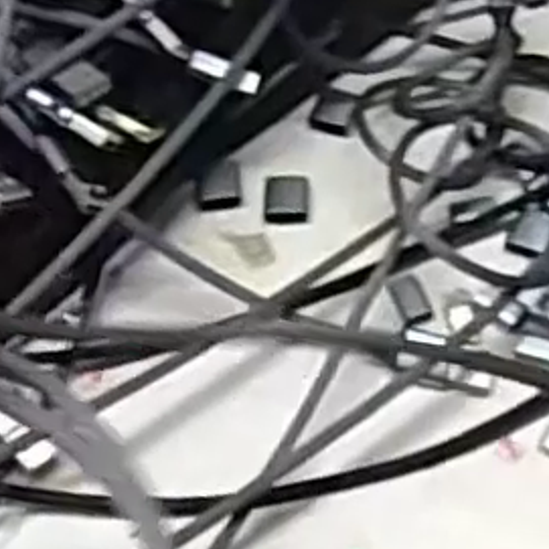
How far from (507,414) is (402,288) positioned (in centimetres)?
5.0

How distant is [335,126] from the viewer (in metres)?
0.420

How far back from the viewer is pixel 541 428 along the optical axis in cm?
35.8

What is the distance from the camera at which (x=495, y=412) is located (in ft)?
1.188

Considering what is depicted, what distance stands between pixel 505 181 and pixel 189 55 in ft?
0.352

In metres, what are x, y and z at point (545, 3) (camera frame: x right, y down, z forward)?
(0.095, -0.095, 0.442)

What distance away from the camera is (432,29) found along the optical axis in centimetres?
41.7

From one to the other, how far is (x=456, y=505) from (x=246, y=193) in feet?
0.394

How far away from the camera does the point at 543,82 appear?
417 mm

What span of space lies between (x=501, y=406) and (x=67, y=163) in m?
0.141

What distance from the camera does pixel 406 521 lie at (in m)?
0.349

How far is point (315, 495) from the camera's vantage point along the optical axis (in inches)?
13.93

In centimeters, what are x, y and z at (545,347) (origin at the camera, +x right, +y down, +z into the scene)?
(7.8, 2.1, 36.9)

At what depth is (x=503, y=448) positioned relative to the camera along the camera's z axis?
1.173 ft

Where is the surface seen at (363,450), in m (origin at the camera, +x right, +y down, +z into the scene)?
(0.025, 0.049, 0.358)

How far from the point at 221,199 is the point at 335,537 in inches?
4.59

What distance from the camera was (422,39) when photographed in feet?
1.375
